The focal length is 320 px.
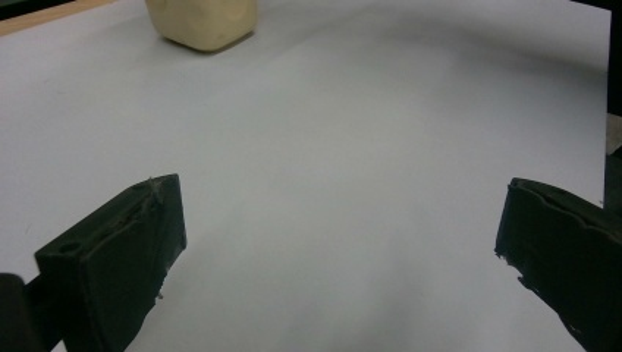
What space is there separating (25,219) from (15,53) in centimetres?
20.9

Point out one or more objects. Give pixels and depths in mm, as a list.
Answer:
- cup (201, 22): 274 mm

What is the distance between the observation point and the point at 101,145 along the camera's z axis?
8.27 inches

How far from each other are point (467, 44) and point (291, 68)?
196 mm

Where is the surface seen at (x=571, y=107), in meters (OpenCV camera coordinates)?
(0.221, -0.058, 0.268)

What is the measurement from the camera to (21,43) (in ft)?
0.977

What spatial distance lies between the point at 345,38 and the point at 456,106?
0.141 meters

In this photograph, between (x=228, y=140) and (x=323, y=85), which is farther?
(x=323, y=85)

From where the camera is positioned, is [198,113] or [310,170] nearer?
[310,170]

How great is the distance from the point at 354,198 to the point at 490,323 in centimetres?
9.1

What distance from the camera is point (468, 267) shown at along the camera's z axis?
0.163m

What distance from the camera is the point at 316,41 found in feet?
1.069

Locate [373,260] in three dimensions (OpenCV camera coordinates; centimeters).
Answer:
(3.2, 4.3, 16.3)

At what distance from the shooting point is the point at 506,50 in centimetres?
33.4

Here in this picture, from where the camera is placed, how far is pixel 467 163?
215mm

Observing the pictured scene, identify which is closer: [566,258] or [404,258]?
[566,258]

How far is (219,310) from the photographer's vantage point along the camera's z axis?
0.468 feet

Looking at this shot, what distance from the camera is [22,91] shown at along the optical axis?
9.72 inches
